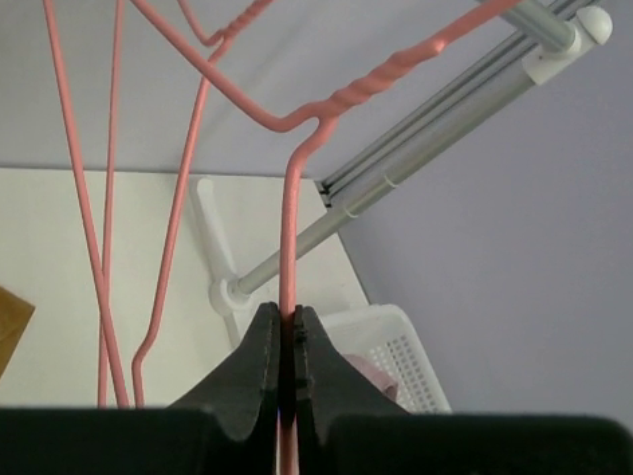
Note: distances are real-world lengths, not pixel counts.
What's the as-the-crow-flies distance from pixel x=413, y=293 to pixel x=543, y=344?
I'd say 24 centimetres.
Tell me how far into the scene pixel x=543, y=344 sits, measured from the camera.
About 83 centimetres from the camera.
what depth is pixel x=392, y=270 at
It's roughly 100 centimetres from the lens.
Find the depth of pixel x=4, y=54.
Roughly 45 centimetres.
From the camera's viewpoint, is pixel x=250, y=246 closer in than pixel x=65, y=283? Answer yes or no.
No.
